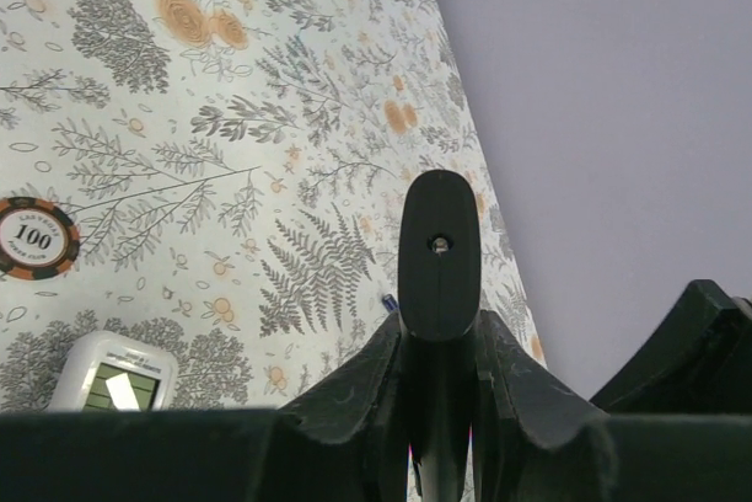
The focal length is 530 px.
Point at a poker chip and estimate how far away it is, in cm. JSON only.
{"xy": [28, 238], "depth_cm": 24.3}
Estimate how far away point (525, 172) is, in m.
0.823
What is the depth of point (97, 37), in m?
0.301
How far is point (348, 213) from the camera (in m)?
0.473
